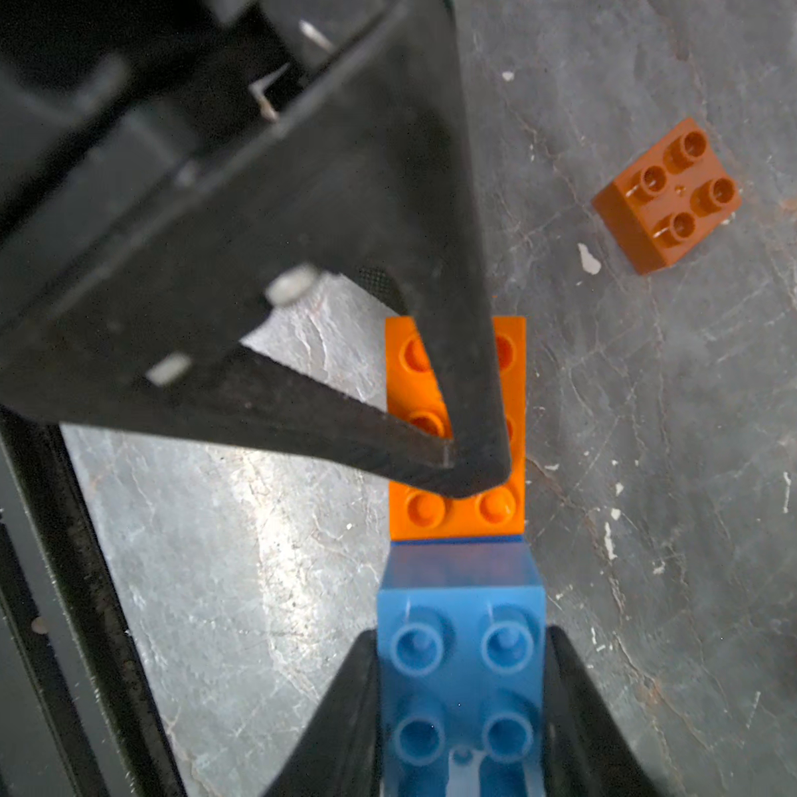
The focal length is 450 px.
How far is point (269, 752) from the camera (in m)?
0.164
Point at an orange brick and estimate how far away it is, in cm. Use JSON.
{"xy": [672, 197], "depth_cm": 14.3}
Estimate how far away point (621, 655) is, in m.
0.174
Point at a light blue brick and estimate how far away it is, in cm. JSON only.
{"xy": [459, 593], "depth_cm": 8.3}
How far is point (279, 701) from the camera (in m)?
0.162
